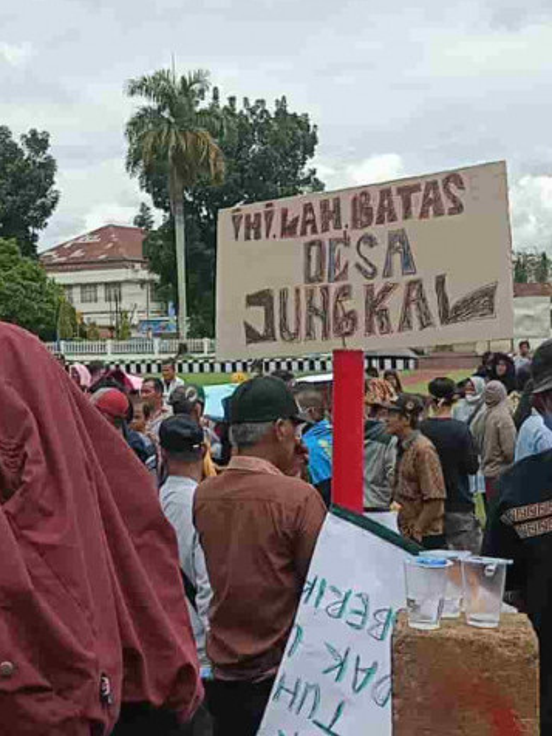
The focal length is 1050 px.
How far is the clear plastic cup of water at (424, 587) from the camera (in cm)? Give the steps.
Opposite edges: (427, 554), (419, 629)
Physical span: about 17.4 cm
Apparent span = sqrt((427 - 419)^2 + (629 - 554)^2) = 75 px
Distance from the camera = focal length * physical span / apparent span = 1050 * 17.4 / 75 = 243.6 cm
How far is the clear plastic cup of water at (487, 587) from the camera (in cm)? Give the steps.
Opposite edges: (485, 556), (482, 628)
Physical span: about 16.2 cm
Apparent span = sqrt((485 - 482)^2 + (628 - 556)^2) = 72 px
Distance from the camera = focal length * physical span / apparent span = 1050 * 16.2 / 72 = 236.2 cm
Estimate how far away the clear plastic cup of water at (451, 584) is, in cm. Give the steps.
Opposite edges: (446, 550), (446, 618)
Physical span: about 15.8 cm
Apparent span = 618 - 550 = 68 px
Distance from the camera = focal length * physical span / apparent span = 1050 * 15.8 / 68 = 244.0 cm
